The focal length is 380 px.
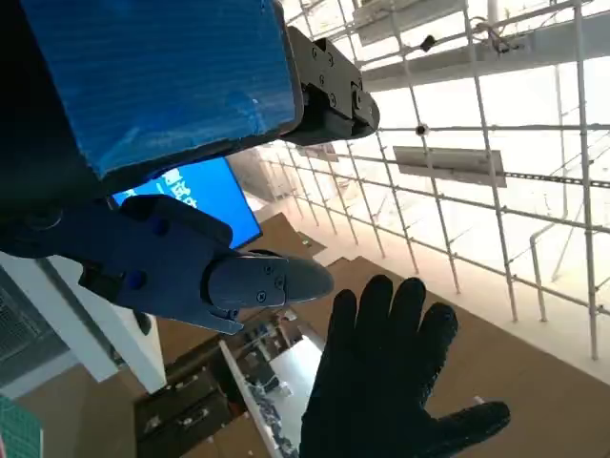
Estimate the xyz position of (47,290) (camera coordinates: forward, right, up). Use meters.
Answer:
(0.860, -0.597, -0.137)

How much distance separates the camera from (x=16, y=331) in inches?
45.61

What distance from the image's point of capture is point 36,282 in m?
0.848

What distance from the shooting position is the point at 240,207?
1236 mm

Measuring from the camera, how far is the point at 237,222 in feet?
4.116

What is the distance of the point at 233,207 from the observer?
1.219 m

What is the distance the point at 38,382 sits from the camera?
1.174m

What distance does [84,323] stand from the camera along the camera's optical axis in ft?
2.982

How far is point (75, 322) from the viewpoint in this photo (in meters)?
0.893

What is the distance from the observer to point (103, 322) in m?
0.915
